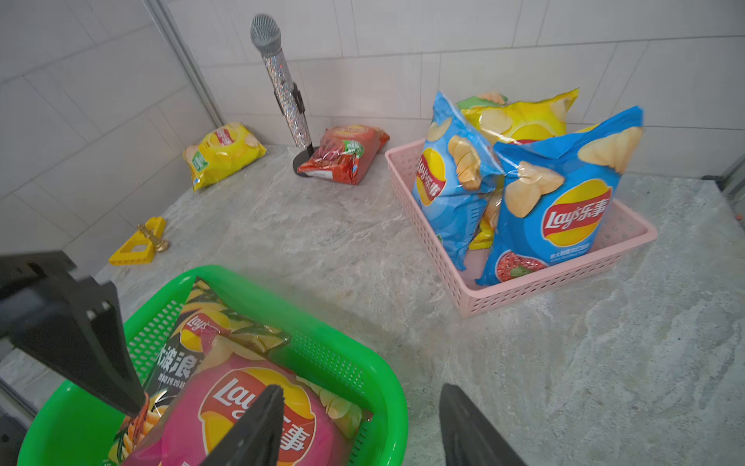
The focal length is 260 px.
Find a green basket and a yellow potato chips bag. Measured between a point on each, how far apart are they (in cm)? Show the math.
Green basket: pixel (76, 424), depth ≈ 30.3 cm
Yellow potato chips bag: pixel (229, 148), depth ≈ 70.2 cm
Gap across the image ≈ 44.2 cm
Depth gap = 70.2 - 30.3 = 39.9 cm
Distance = √(gap across the image² + depth gap²) = √(44.2² + 39.9²) = 59.5 cm
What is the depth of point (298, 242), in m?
0.526
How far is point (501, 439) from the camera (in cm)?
6.7
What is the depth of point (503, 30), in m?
0.440
